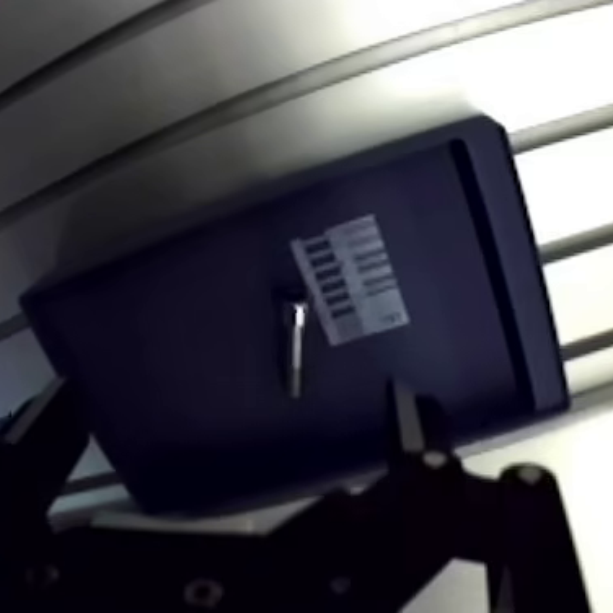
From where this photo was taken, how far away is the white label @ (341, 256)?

About 0.254 m from the camera.

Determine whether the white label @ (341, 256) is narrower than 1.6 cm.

no

